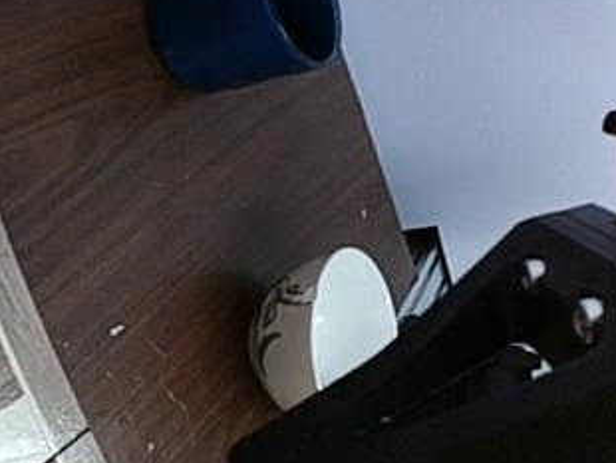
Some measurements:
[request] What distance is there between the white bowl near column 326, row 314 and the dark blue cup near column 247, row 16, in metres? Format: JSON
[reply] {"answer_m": 0.173}
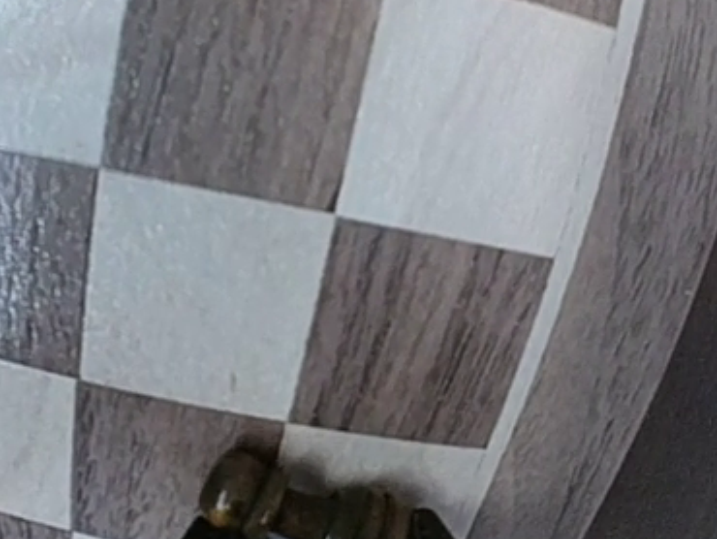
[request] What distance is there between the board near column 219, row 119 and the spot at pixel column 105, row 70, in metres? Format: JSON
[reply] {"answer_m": 0.015}
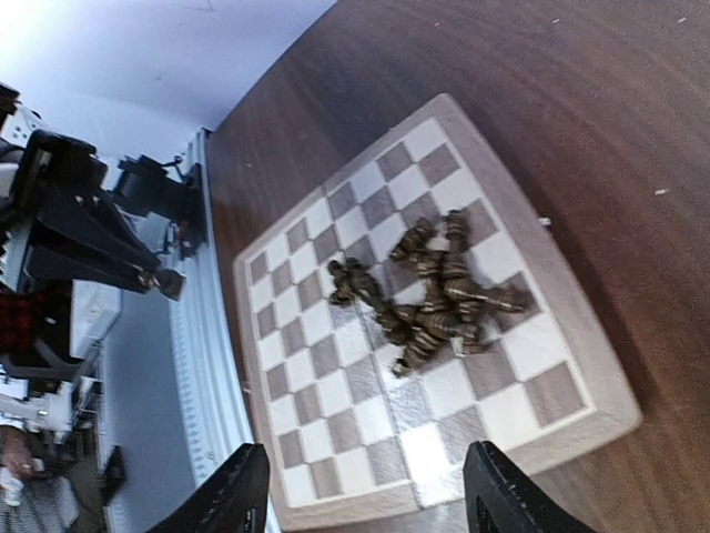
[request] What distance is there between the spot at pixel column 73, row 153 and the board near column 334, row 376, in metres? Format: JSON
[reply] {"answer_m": 0.241}
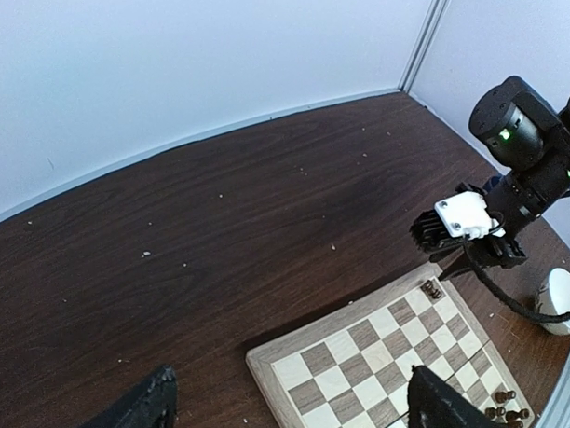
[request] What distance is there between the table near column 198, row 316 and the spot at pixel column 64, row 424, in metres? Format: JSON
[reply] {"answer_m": 0.210}
